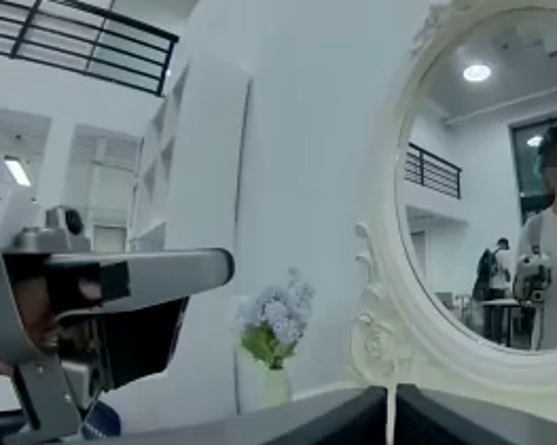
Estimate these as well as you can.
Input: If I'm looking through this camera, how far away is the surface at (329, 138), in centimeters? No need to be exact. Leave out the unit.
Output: 78
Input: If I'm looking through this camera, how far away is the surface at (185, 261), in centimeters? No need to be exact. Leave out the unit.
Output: 20
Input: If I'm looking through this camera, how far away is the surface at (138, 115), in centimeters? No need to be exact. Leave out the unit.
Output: 324
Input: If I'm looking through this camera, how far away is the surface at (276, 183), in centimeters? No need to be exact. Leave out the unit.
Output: 100
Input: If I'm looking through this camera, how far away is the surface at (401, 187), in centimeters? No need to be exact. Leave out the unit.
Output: 58
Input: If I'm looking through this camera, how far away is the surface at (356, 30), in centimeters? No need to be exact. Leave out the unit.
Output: 74
